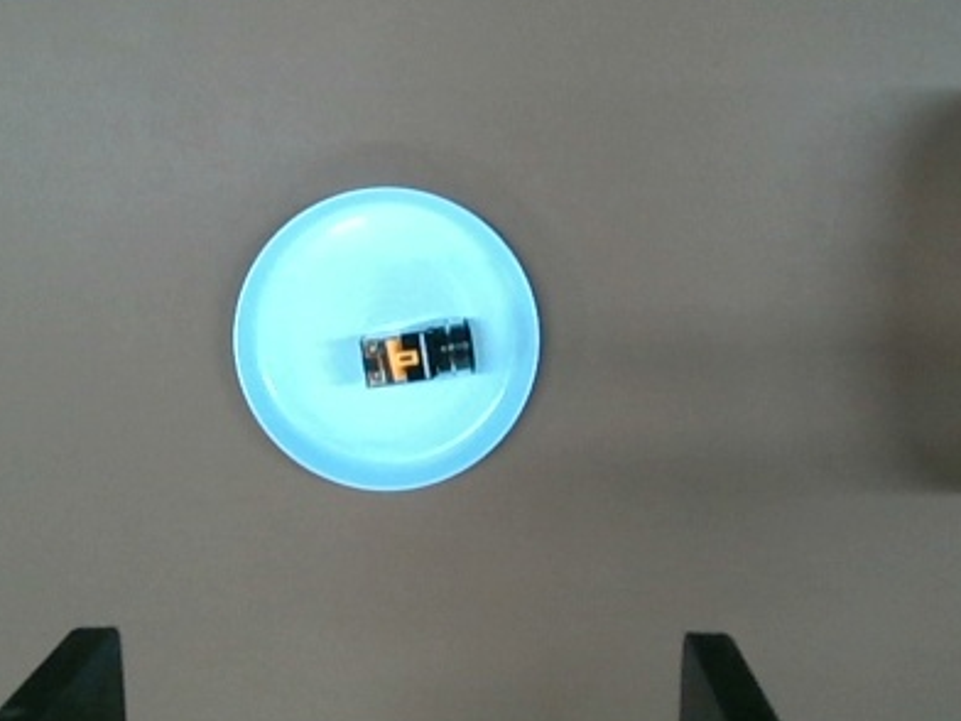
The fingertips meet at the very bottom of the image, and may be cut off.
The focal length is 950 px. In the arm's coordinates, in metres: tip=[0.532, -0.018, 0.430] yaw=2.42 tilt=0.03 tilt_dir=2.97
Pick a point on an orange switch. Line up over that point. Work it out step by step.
Orange switch: at (417, 356)
Going straight down, the gripper lands at: (426, 384)
Gap right in the picture ≈ -0.005 m
Gap up in the picture ≈ 0.017 m
Picture right, in the arm's axes = (cos(yaw), sin(yaw)) = (cos(2.42), sin(2.42)) = (-0.751, 0.661)
Picture up, in the arm's axes = (-sin(yaw), cos(yaw)) = (-0.661, -0.751)
Move = gap right · picture right + gap up · picture up = -0.005 · (-0.751, 0.661) + 0.017 · (-0.661, -0.751) = (-0.007, -0.016) m
Target = tip + move = (0.532, -0.018) + (-0.007, -0.016) = (0.525, -0.034) m
Length of the move = √((-0.007)² + (-0.016)²) = 0.017 m
Already lined up (within 0.02 m)? 0.017 < 0.02, so yes
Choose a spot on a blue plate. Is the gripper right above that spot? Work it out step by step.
Blue plate: at (312, 403)
Going straight down, the gripper lands at: (426, 384)
Gap right in the picture ≈ -0.072 m
Gap up in the picture ≈ -0.014 m
Picture right, in the arm's axes = (cos(yaw), sin(yaw)) = (cos(2.42), sin(2.42)) = (-0.751, 0.661)
Picture up, in the arm's axes = (-sin(yaw), cos(yaw)) = (-0.661, -0.751)
Move = gap right · picture right + gap up · picture up = -0.072 · (-0.751, 0.661) + (-0.014) · (-0.661, -0.751) = (0.063, -0.037) m
Target = tip + move = (0.532, -0.018) + (0.063, -0.037) = (0.595, -0.055) m
Length of the move = √(0.063² + (-0.037)²) = 0.073 m
Lined up (within 0.02 m)? 0.073 ≥ 0.02, so no
